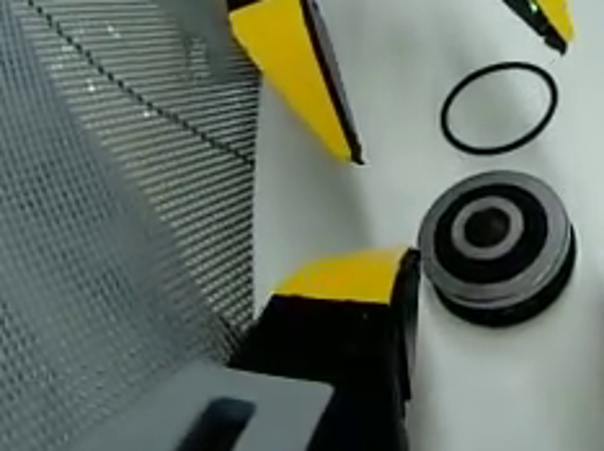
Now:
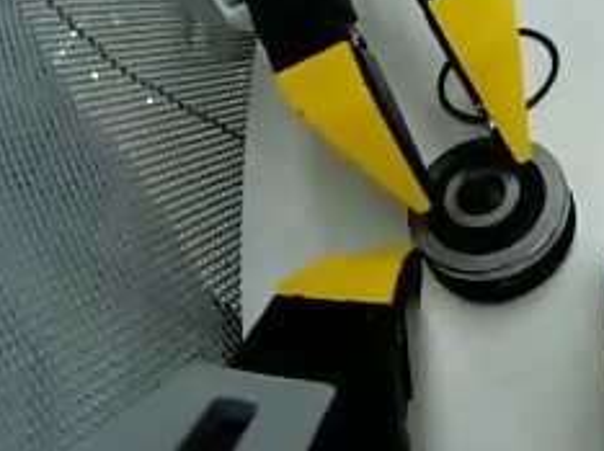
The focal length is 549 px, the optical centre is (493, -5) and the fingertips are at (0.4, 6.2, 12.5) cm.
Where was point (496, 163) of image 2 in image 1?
[501, 197]
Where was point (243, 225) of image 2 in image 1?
[254, 249]
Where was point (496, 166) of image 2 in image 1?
[501, 199]
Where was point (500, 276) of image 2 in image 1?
[504, 304]
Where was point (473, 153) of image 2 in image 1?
[480, 188]
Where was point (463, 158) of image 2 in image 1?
[470, 193]
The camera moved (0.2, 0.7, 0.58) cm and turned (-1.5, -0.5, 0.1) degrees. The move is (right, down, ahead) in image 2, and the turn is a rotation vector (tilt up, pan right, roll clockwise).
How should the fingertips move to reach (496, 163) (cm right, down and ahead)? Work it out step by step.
Same point in image 1: (501, 197)
Lens distortion: too large to triangulate
Depth by eye ≈ 13.2 cm
Right of the camera ≈ 0.1 cm
Down from the camera ≈ 4.2 cm
Offset = (right, down, depth) − fingertips = (0.1, 4.2, 13.2) − (0.4, 6.2, 12.5) = (-0.3, -2.0, 0.7) cm
Is that point where the fingertips would close? no
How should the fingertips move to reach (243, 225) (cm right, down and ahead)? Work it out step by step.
Same point in image 1: (254, 249)
Lens distortion: too large to triangulate
Depth by eye ≈ 15.8 cm
Right of the camera ≈ -8.3 cm
Down from the camera ≈ 7.7 cm
Offset = (right, down, depth) − fingertips = (-8.3, 7.7, 15.8) − (0.4, 6.2, 12.5) = (-8.7, 1.5, 3.3) cm
Is that point where the fingertips would close? no
